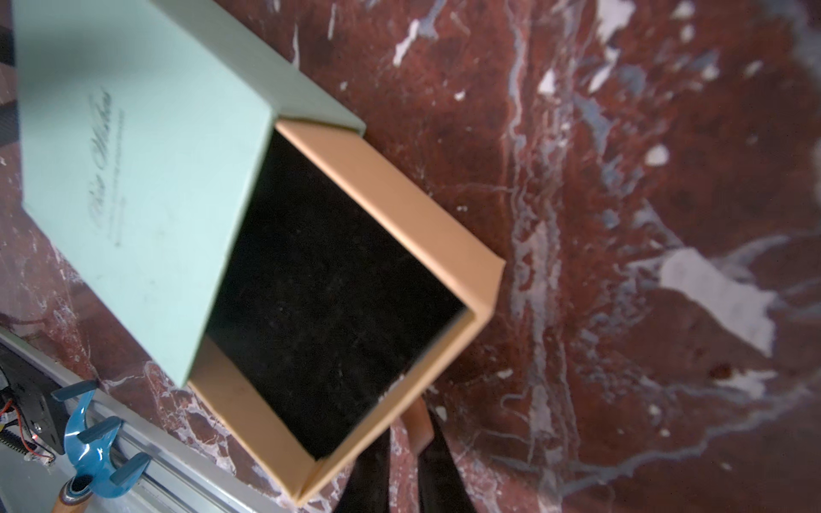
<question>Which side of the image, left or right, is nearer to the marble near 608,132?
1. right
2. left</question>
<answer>1.</answer>
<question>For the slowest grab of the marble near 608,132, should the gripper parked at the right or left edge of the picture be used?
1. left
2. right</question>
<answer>1.</answer>
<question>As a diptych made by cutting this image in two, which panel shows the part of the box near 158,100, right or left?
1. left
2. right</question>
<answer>1.</answer>
